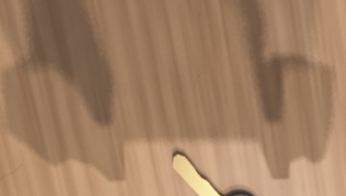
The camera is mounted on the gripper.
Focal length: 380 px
> Roughly how far is the spot at [117, 104] from the spot at [271, 182] in the actual scene?
7.7 cm
> How far is it from the spot at [95, 7] over to the spot at [95, 110]?
4.4 cm
> please estimate depth for the spot at [95, 110]
17.1 cm
> What's the range from the camera to the spot at [117, 104]?
17.0 cm
> Along the viewing direction, how far away is the spot at [95, 7]?
16.4 cm
